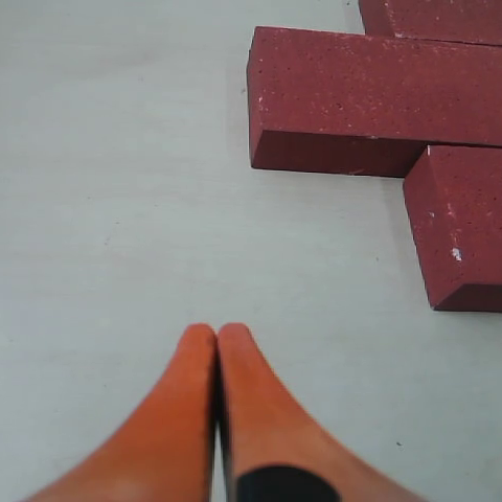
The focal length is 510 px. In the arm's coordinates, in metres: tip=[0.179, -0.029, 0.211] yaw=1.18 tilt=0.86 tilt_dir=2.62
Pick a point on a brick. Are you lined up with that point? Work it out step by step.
Brick: pixel (476, 201)
Spot straight below the gripper: (156, 450)
Gap right in the image ~ 0.219 m
Gap up in the image ~ 0.167 m
Image right, in the arm's axes = (cos(yaw), sin(yaw)) = (cos(1.18), sin(1.18)) = (0.381, 0.925)
Image up, in the arm's axes = (-sin(yaw), cos(yaw)) = (-0.925, 0.381)
Move = gap right * image right + gap up * image up = 0.219 * (0.381, 0.925) + 0.167 * (-0.925, 0.381) = (-0.071, 0.266) m
Goal = tip + move = (0.179, -0.029) + (-0.071, 0.266) = (0.108, 0.237) m
Distance to move = sqrt((-0.071)**2 + 0.266**2) = 0.275 m
Lined up (within 0.02 m)? 0.275 >= 0.02, so no
